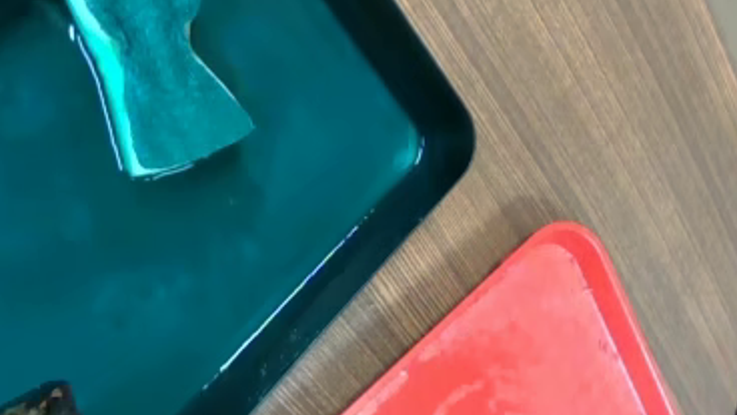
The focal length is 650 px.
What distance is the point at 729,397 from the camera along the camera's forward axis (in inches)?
20.51

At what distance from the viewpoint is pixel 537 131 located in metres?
0.409

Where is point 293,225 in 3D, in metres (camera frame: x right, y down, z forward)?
(-0.036, 0.009, 0.322)

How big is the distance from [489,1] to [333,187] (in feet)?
0.514

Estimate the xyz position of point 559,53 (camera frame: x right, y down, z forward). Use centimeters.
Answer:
(12.6, -10.1, 41.8)

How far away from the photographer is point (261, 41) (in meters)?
0.312

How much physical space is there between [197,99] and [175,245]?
0.221 feet

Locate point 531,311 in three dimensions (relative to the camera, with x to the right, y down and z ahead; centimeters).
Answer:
(10.2, 6.5, 40.3)

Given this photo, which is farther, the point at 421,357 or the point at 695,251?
the point at 695,251

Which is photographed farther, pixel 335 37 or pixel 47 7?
pixel 335 37

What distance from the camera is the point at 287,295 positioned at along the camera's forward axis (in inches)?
12.65

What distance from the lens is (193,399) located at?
29.9 centimetres

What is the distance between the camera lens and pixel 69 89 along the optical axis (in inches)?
10.68

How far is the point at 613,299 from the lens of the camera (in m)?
0.425

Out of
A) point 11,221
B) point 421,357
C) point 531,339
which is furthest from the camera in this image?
point 531,339

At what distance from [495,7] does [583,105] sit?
0.095 meters

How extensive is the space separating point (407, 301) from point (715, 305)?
0.302 metres

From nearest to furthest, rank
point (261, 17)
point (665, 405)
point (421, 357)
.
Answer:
point (261, 17)
point (421, 357)
point (665, 405)

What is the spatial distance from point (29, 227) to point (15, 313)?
34mm

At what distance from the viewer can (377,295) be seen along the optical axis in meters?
0.350

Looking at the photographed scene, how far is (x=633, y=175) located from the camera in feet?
1.498

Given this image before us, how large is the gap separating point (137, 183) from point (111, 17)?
72 millimetres

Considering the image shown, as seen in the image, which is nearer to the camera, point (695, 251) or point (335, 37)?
point (335, 37)
